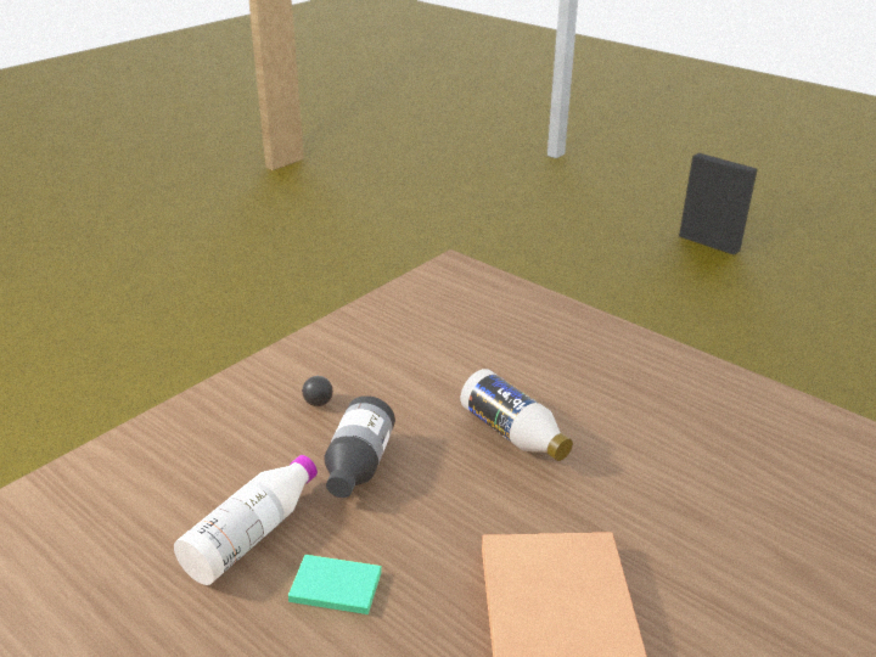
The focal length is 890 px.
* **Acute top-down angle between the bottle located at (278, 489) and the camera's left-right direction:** 56°
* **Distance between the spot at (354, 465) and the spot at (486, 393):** 7.8 inches
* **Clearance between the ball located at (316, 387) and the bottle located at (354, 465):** 2.1 inches
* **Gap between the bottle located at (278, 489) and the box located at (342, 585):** 1.9 inches
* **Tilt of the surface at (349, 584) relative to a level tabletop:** 0°
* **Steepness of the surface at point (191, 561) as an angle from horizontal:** 90°
